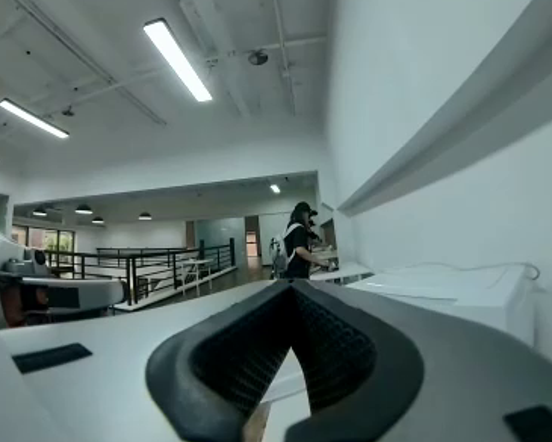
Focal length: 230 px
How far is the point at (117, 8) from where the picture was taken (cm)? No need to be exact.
It's about 146 centimeters away.

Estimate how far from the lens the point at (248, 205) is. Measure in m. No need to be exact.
Estimated at 4.28 meters.

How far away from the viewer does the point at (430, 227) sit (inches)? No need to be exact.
I'd estimate 40 inches.

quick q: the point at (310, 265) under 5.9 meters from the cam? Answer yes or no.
yes

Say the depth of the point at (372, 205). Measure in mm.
2016 millimeters from the camera.

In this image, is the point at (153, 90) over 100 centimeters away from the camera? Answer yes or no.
yes

